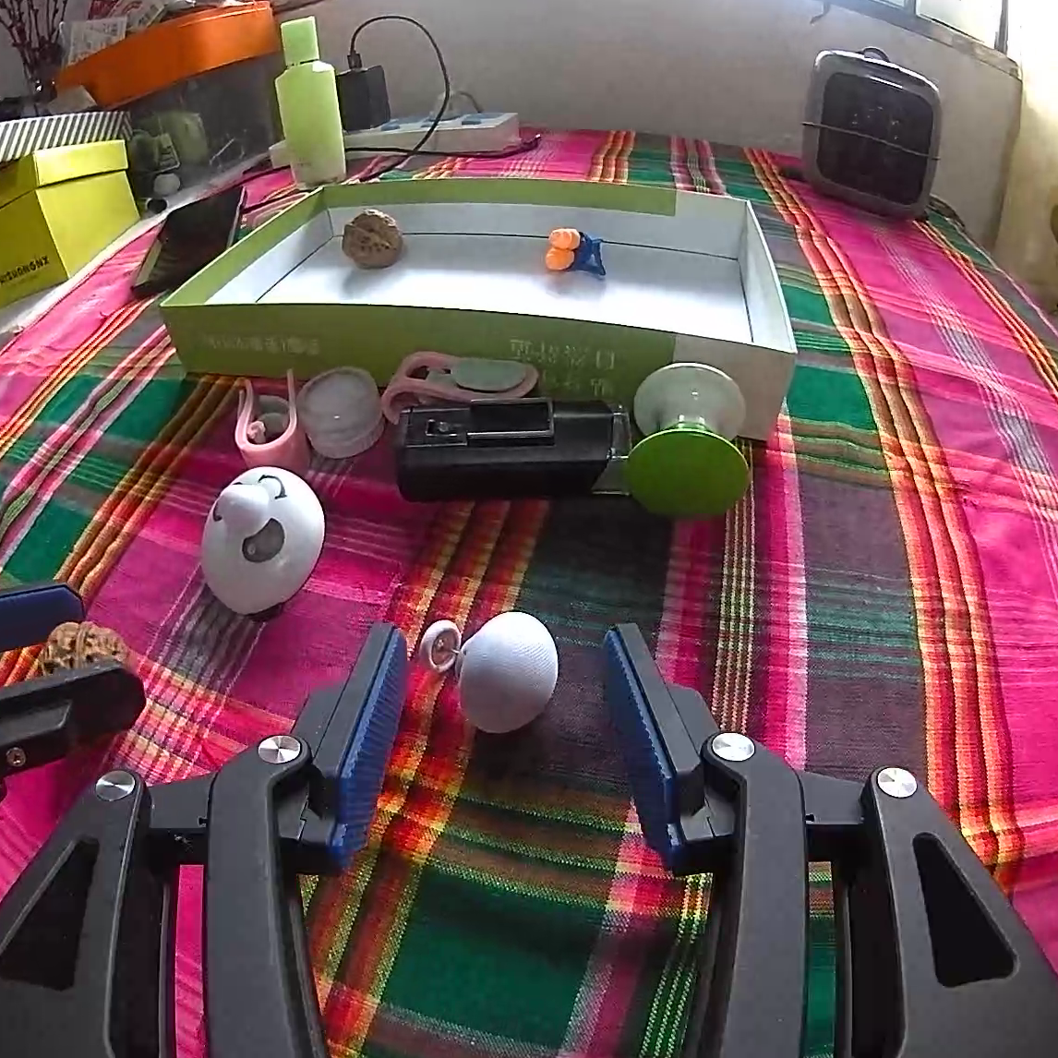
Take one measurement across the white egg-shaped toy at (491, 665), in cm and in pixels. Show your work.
True size ~ 2.1 cm
Endpoints: (459, 689), (545, 626)
Size in pixels = sqrt((545 - 459)**2 + (689 - 626)**2) = 107 px
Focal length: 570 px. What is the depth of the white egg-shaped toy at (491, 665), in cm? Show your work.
Distance from the camera = focal length * true size / size in pixels = 570 * 2.1 / 107 = 11.2 cm
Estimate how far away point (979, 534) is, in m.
0.138
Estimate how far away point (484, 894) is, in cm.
9.3
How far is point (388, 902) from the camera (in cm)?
9.3
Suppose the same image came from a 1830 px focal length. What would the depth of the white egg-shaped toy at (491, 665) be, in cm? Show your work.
Distance from the camera = focal length * true size / size in pixels = 1830 * 2.1 / 107 = 35.9 cm
